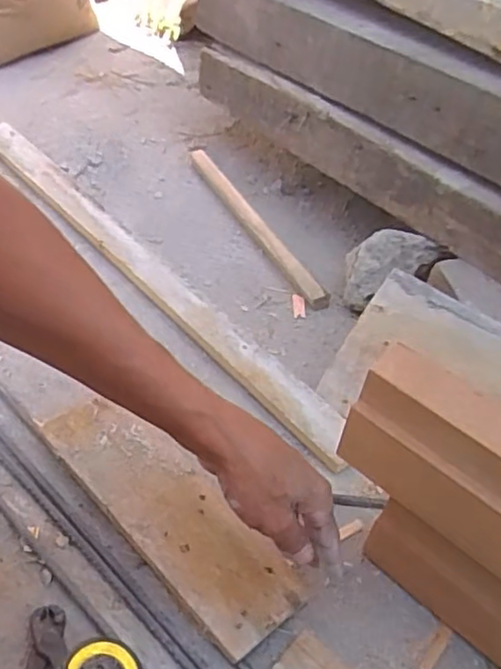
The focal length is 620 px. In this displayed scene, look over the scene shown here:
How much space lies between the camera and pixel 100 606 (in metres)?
0.531

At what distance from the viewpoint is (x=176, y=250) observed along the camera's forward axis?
85.2cm

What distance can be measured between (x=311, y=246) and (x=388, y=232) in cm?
15.1

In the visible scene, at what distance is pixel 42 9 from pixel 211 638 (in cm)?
104.5

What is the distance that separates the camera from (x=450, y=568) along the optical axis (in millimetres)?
490

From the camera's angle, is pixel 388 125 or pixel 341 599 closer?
pixel 341 599

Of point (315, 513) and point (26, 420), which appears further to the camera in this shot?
point (26, 420)

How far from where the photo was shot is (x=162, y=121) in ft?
3.534

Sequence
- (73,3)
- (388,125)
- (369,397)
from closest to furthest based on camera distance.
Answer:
(369,397)
(388,125)
(73,3)

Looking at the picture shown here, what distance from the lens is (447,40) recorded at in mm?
750

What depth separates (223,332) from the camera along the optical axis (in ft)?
2.424

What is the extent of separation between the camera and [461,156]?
2.346 ft

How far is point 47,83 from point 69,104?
10.3cm

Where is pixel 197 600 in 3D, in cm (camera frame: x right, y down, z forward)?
(-4.6, 23.0, 51.4)

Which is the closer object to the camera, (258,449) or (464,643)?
(258,449)

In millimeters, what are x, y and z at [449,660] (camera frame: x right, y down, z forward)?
(177, 289, 526)

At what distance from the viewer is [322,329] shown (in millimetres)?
785

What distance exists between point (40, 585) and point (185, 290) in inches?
15.13

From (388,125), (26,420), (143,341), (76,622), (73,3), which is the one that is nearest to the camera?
(143,341)

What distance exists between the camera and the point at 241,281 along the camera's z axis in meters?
0.832

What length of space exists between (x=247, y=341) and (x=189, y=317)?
0.258ft

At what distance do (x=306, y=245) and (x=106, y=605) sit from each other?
554mm

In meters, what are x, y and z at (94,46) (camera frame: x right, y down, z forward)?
(-0.294, -0.534, 1.225)
